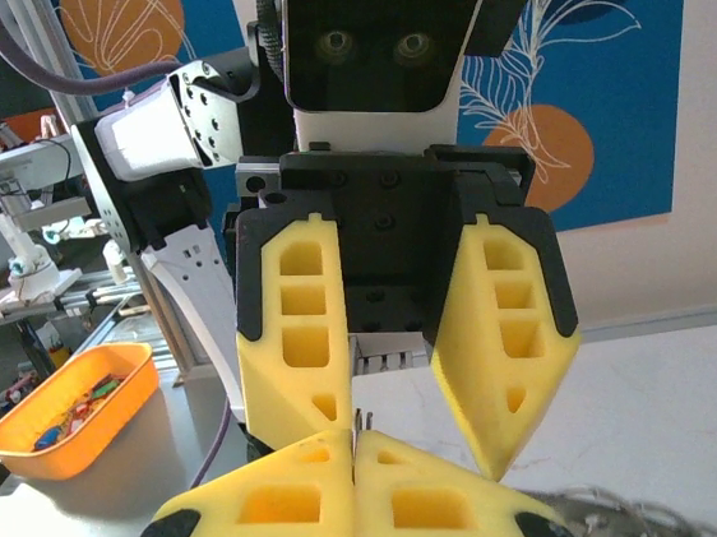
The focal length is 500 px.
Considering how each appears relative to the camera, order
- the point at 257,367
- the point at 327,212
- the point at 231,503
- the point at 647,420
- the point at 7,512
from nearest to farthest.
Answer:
the point at 231,503, the point at 257,367, the point at 327,212, the point at 647,420, the point at 7,512

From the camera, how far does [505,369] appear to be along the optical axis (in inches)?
4.61

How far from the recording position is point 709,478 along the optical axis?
49.0 cm

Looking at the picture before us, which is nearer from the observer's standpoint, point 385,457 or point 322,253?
point 385,457

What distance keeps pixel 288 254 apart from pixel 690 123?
0.73 metres

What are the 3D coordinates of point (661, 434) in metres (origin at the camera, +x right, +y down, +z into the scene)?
(0.332, 0.182, 0.547)

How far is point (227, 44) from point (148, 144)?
351 mm

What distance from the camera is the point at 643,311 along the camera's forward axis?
80.4 centimetres

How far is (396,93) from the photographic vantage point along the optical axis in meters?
0.14

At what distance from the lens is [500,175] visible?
6.06 inches

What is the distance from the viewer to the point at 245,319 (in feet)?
0.38

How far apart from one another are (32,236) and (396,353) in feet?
3.37

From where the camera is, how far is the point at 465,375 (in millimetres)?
136

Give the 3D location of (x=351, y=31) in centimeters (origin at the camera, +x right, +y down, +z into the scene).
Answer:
(-0.2, -5.6, 11.9)

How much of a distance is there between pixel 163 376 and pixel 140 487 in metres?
0.25

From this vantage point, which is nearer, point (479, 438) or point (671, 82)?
point (479, 438)

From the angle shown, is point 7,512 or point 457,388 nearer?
point 457,388

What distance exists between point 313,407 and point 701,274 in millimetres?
854

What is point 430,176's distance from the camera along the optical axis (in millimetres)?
150

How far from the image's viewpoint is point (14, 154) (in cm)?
78.6

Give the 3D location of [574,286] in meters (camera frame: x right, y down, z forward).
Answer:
(0.339, 0.028, 0.788)

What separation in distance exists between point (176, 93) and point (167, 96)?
1.5 cm

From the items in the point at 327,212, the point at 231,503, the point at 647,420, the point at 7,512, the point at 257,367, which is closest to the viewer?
the point at 231,503
